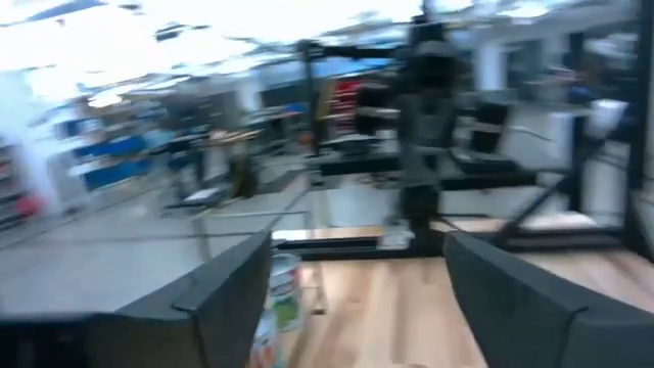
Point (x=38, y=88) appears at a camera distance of 4.56 m.
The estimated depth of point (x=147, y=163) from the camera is 5.03 m.
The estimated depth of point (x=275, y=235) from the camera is 0.89 m.
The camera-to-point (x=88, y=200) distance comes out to 5.07 m.
